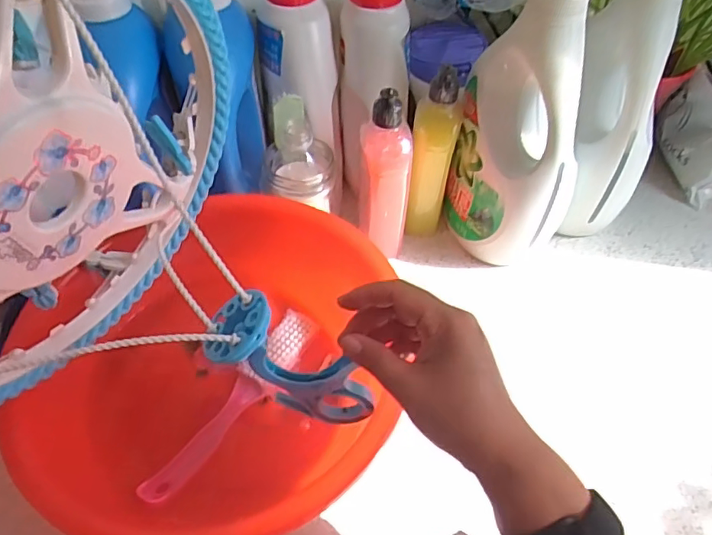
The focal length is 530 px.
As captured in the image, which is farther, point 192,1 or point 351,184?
point 351,184

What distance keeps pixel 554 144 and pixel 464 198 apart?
0.140 m

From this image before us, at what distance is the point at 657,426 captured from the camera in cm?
53.5

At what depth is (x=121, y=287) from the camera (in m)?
0.481

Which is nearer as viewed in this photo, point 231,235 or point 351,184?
point 231,235

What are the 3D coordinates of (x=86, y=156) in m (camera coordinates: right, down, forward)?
(-0.173, -0.071, 0.342)

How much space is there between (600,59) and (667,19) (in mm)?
67

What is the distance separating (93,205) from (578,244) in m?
0.563

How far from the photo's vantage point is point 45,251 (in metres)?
0.357

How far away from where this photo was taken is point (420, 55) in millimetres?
678

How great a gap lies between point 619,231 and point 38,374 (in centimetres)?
66.7

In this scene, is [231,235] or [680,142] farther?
[680,142]

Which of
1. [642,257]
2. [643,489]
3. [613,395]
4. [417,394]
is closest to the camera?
[417,394]

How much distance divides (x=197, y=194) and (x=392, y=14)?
0.298 m

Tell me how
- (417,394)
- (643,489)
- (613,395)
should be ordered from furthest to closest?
(613,395) → (643,489) → (417,394)

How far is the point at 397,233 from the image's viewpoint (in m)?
0.647

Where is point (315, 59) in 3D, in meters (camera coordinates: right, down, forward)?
(-0.045, -0.234, 0.599)

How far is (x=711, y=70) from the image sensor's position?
0.681 meters

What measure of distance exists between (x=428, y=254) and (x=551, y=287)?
153 millimetres

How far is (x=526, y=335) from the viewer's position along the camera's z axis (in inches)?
24.50

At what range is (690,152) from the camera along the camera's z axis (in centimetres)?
71.5

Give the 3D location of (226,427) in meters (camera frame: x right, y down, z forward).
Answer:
(-0.124, 0.153, 0.510)

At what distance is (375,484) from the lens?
0.678 m
